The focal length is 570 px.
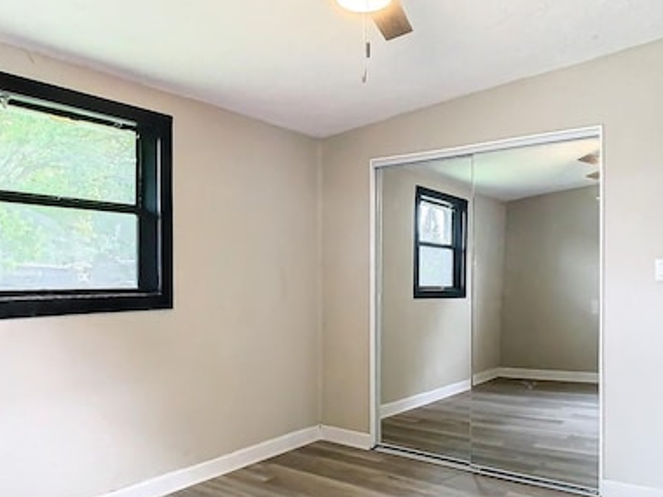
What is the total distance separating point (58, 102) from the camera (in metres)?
2.95

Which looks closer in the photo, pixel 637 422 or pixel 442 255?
pixel 637 422

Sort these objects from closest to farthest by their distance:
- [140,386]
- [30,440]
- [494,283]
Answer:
[30,440]
[140,386]
[494,283]

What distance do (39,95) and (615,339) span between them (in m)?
3.33

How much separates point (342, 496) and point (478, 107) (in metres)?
2.60

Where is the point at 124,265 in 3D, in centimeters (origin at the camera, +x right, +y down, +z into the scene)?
(-118, 11, 326)

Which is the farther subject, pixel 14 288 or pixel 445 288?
pixel 445 288

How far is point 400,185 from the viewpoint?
14.3 ft

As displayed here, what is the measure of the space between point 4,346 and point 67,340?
303 millimetres

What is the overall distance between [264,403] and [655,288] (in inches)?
102

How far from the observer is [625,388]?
319 centimetres

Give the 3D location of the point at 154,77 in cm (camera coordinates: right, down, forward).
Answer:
(-99, -94, 328)

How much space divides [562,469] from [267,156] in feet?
9.44

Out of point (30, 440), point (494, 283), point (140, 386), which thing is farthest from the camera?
point (494, 283)

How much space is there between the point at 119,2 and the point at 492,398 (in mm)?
3352

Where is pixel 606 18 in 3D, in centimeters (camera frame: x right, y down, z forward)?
(133, -111, 288)

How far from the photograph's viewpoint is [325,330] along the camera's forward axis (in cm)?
454

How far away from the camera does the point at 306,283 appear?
4.45 metres

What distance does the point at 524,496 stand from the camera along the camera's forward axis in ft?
10.7

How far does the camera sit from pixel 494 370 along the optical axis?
160 inches

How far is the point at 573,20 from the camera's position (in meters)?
2.88

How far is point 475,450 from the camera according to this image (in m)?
3.87

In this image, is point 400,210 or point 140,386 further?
point 400,210
